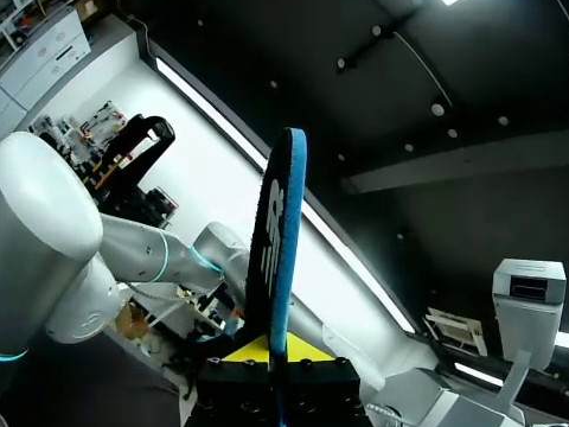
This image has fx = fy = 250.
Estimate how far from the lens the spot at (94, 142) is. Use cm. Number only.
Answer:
253.1
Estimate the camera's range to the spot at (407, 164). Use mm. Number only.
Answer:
2109
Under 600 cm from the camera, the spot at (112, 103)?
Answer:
yep
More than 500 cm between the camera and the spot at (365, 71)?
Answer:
nope
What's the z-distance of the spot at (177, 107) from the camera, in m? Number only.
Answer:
3.025
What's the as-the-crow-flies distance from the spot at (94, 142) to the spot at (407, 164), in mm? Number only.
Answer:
3698
